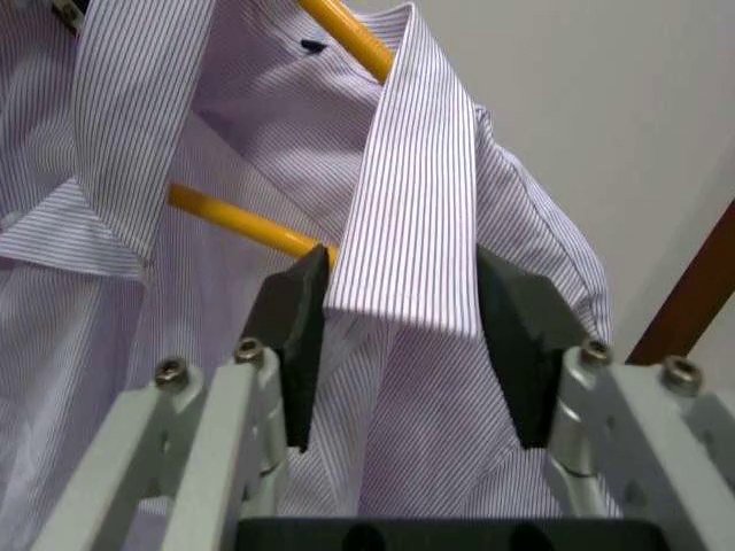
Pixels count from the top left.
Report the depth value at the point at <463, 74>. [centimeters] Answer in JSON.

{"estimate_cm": 54.8}

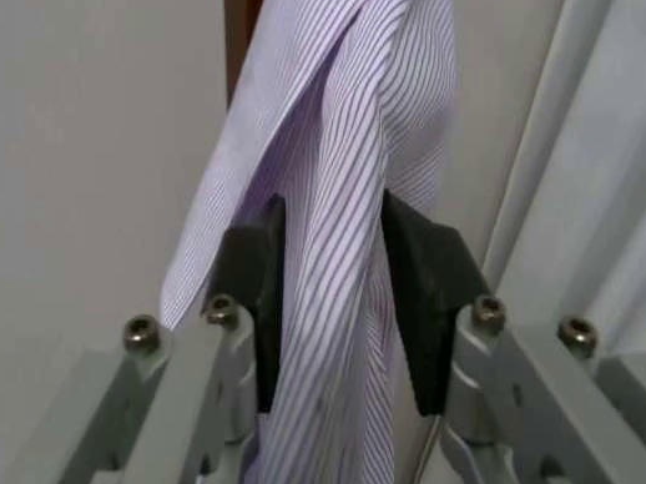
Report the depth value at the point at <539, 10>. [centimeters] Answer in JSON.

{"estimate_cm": 50.1}

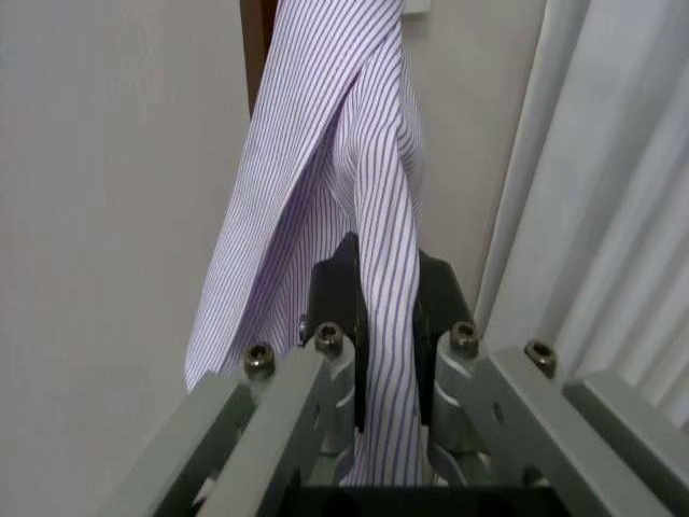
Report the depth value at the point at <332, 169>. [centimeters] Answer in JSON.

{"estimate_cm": 15.0}

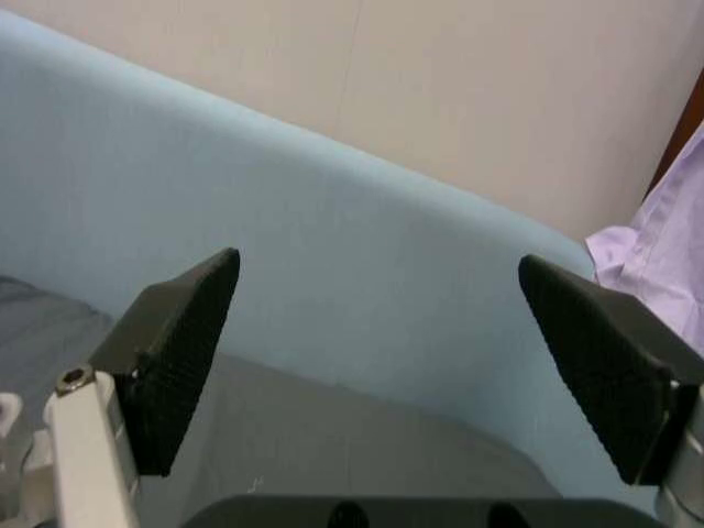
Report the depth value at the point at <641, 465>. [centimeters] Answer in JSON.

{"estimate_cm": 7.7}

